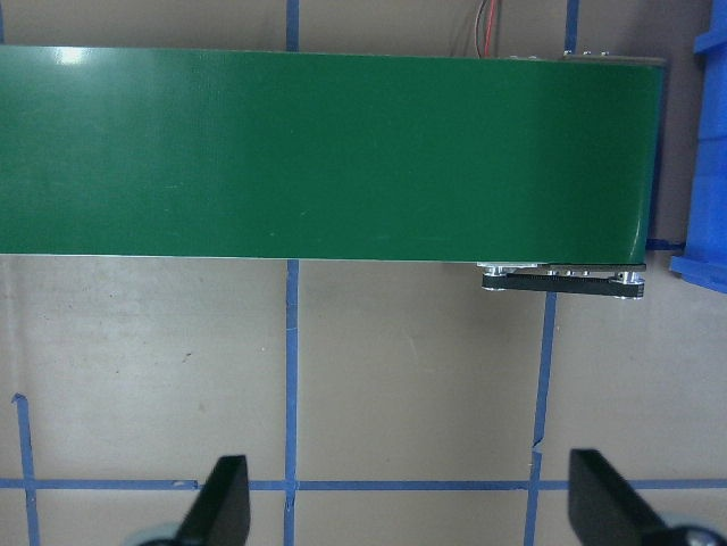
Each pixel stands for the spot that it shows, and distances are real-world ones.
Q: How far from the point at 692,58 is the point at 312,522? Tell me briefly.
A: roughly 55.0 centimetres
Q: In terms of depth, which comes first from the camera: the point at 312,522 or the point at 304,238? Tell me briefly.
A: The point at 304,238 sits closer.
Q: Let me know the depth of the point at 300,491. Tell me briefly.
A: It's about 51.0 centimetres away.
